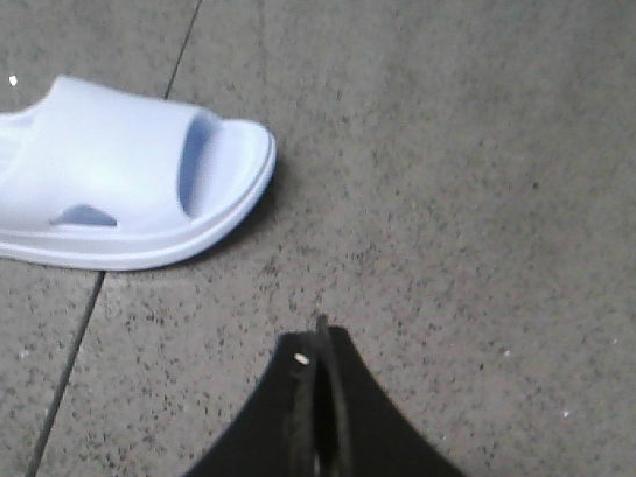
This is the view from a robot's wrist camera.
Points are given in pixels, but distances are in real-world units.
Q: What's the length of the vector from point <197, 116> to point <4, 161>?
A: 11.2 centimetres
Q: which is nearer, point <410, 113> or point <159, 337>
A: point <159, 337>
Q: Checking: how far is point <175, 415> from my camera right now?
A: 25.0 centimetres
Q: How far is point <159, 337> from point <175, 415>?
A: 4.0 centimetres
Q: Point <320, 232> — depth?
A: 31.7 centimetres
